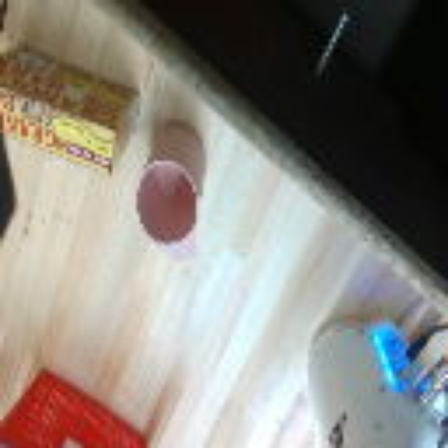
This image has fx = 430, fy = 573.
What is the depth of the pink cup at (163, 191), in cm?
56.3
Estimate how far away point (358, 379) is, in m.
0.564
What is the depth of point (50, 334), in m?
0.713
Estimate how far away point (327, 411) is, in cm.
56.3
